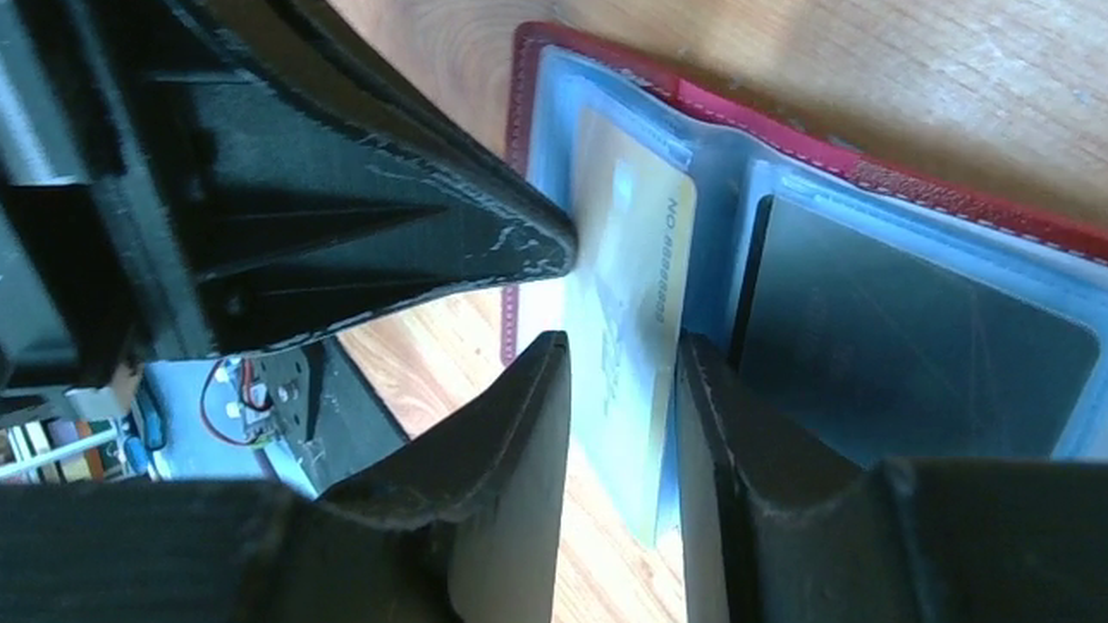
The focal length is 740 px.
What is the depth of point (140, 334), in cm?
13.6
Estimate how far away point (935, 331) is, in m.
0.112
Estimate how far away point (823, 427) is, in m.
0.131
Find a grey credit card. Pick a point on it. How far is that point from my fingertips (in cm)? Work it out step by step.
Where the fingertips would meet: pixel (589, 349), depth ≈ 14.9 cm
Grey credit card: pixel (917, 365), depth ≈ 11.5 cm
Forward = object depth - fingertip depth = 11.5 - 14.9 = -3.4 cm
Right of the fingertips ≈ 5.3 cm
Down from the fingertips ≈ -0.1 cm
Distance = √(forward² + right² + down²) = √((-3.4)² + 5.3² + (-0.1)²) = 6.3 cm
